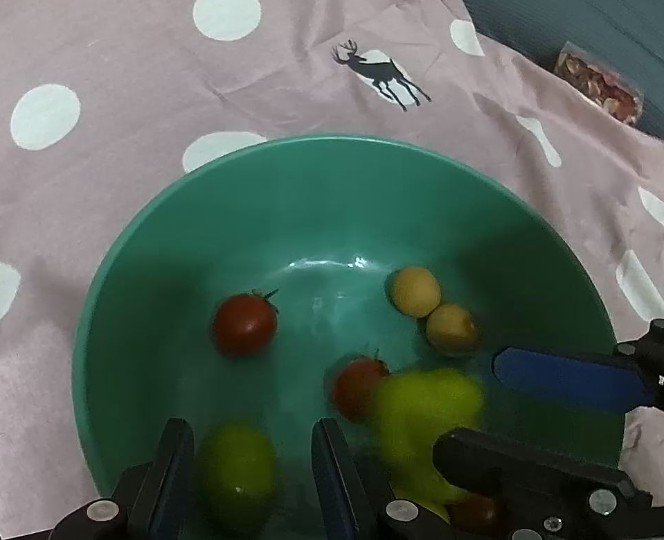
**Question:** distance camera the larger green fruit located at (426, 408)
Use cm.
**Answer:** Somewhere near 16.3 centimetres.

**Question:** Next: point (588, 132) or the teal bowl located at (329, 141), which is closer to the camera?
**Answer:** The closer one is the teal bowl located at (329, 141).

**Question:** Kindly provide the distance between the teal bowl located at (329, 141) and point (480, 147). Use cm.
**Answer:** Straight line: 23.2 centimetres.

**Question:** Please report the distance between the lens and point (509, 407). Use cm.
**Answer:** Maybe 19.8 centimetres.

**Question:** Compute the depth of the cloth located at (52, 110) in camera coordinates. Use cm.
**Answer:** I'd say 30.7 centimetres.

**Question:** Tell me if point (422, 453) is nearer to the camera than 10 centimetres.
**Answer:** no

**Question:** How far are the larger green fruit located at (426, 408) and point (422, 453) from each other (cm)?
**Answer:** About 1.8 centimetres, straight-line.

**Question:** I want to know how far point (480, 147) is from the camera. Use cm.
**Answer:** It's 37.6 centimetres away.

